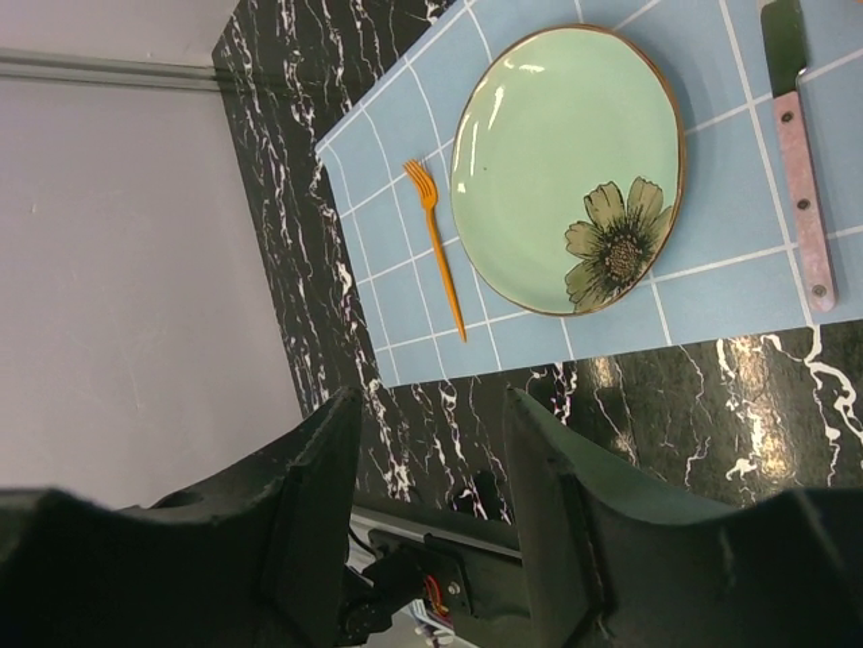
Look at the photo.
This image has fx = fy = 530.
Question: If the robot turns its camera a little to the left, does the pale green flower-printed plate @ column 568, row 185 move toward the middle of the view?
Answer: no

Question: To push the pale green flower-printed plate @ column 568, row 185 aside, should the gripper travel along the right or left part of the frame?
Answer: right

